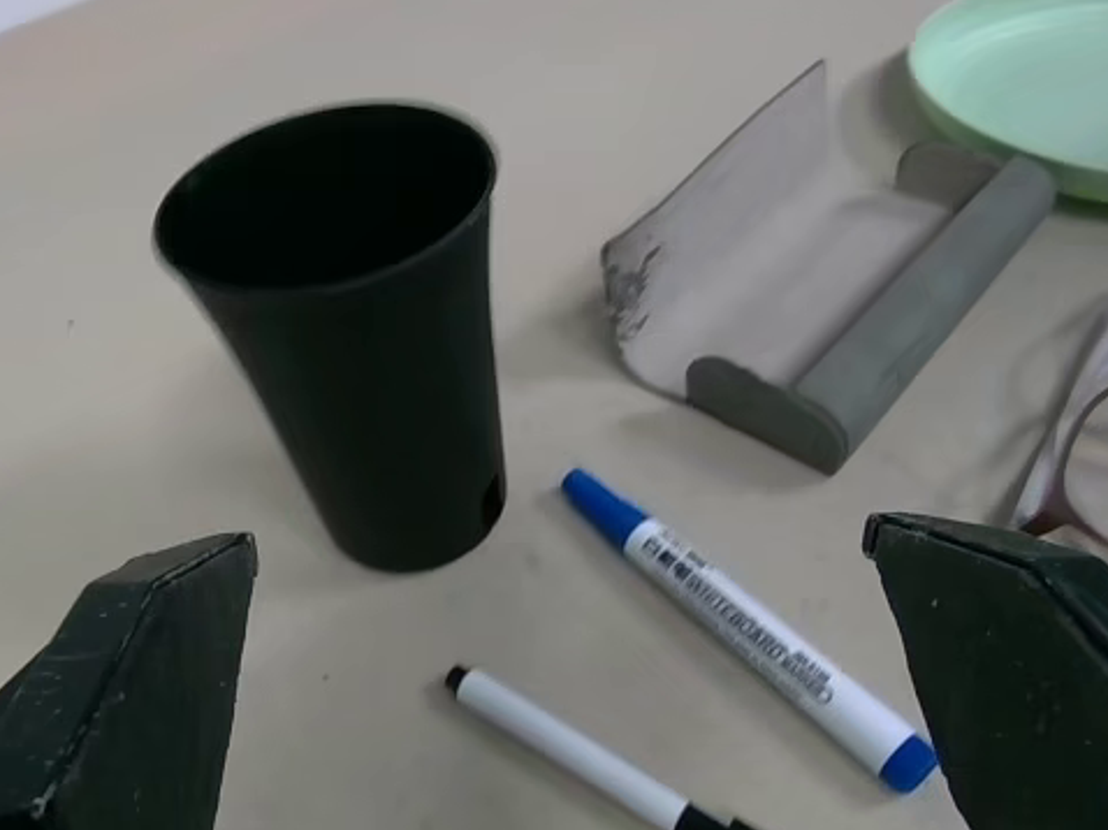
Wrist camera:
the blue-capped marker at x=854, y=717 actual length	0.12 m
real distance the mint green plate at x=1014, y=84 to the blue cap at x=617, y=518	0.27 m
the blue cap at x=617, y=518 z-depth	0.25 m
